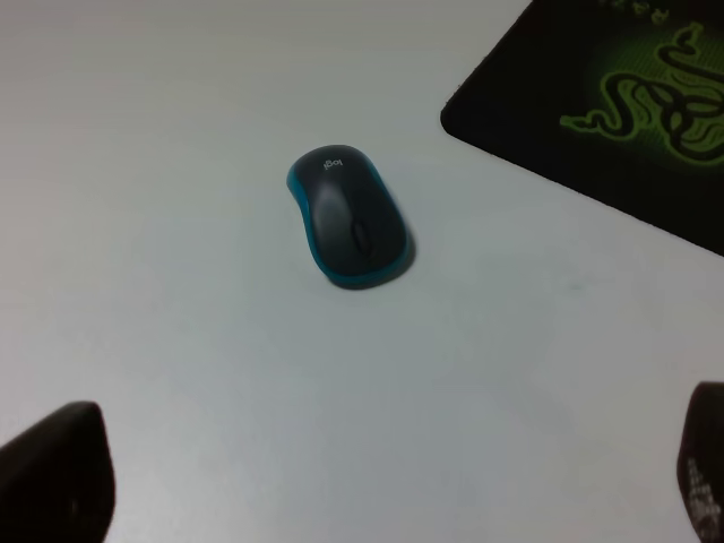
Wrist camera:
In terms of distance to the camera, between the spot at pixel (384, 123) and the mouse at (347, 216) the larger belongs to the spot at pixel (384, 123).
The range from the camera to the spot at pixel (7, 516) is 8.2 centimetres.
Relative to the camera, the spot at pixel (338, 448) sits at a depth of 35.2 centimetres.
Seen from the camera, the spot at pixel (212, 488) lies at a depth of 34.2 centimetres.
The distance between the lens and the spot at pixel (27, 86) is 49.8 centimetres.
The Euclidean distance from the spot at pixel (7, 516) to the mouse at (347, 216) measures 31.4 centimetres.
